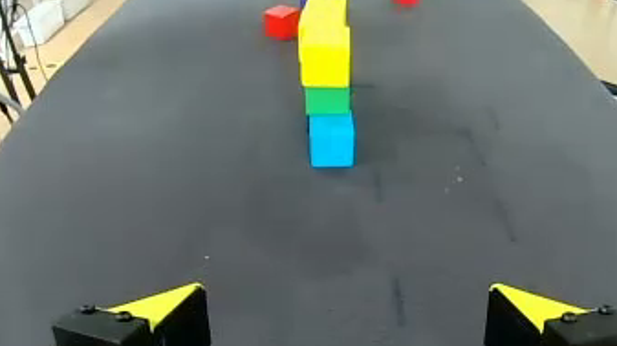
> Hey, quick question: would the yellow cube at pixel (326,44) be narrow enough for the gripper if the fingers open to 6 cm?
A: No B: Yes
B
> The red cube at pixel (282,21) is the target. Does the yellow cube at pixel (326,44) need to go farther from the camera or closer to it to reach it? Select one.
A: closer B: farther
B
